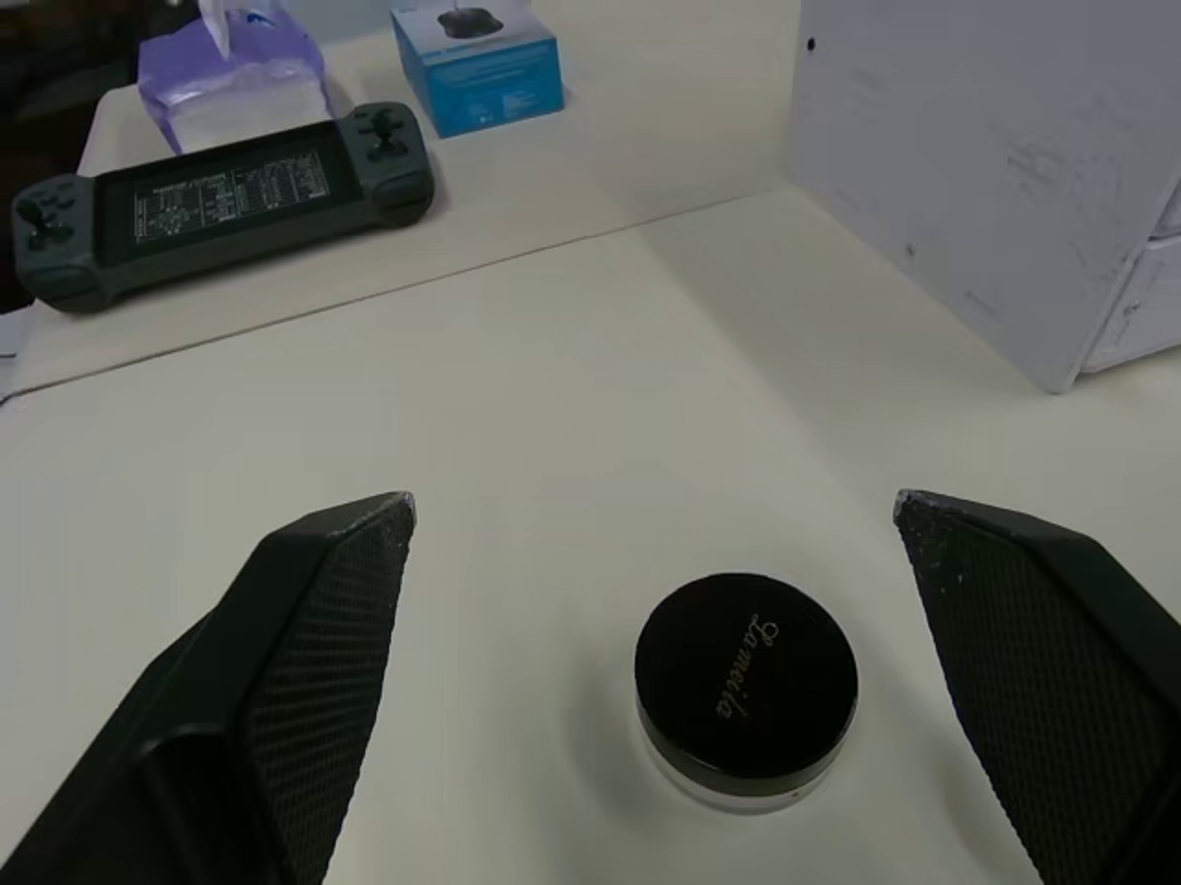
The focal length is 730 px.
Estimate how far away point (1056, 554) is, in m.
0.073
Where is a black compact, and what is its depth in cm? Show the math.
Position in the image: (744, 664)
Edges: (746, 574), (746, 812)
Apparent span = 812 - 574 = 238 px
Real span ≈ 5.3 cm
Distance from the camera = focal length × real span / apparent span = 730 × 5.3 / 238 = 16.3 cm
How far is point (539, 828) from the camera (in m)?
0.161
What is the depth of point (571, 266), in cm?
33.7
